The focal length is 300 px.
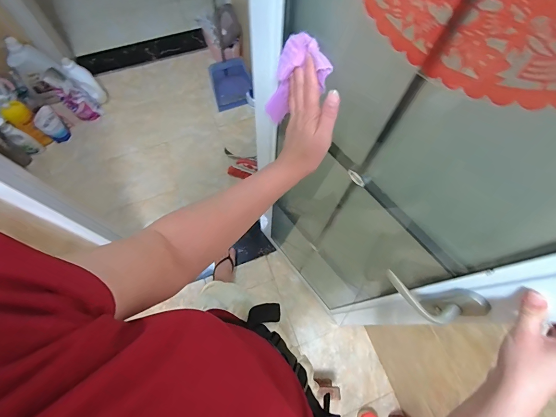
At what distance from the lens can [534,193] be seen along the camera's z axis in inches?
24.08

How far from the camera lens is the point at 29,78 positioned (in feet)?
4.611

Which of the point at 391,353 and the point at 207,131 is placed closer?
the point at 391,353

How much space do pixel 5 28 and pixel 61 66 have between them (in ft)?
1.006

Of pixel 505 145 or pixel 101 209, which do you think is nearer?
pixel 505 145

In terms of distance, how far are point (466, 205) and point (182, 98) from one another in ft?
4.833

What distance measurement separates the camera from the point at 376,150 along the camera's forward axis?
409 millimetres

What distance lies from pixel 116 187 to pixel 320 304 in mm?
1127

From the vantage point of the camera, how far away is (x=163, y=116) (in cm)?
159.4

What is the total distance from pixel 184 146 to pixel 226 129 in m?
0.241

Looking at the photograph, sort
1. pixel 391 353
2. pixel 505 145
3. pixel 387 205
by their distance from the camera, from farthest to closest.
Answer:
pixel 391 353, pixel 505 145, pixel 387 205

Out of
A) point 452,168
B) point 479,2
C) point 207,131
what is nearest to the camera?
point 479,2

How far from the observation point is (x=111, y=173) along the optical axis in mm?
1484

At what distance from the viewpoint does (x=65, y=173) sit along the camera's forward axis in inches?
56.60

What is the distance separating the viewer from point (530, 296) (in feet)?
1.087

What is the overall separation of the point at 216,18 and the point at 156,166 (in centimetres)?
87.1

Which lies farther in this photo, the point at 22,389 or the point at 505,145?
the point at 505,145

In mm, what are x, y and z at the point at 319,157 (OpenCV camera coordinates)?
(55, -68, 398)

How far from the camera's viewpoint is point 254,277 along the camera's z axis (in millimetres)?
1359

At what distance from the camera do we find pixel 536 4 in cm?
18.9

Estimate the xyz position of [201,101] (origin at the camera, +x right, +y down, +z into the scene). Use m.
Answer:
(-0.425, -0.595, 1.641)

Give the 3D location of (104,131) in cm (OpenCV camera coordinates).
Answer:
(-90.4, -39.9, 154.4)

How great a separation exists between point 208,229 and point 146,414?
0.224 m
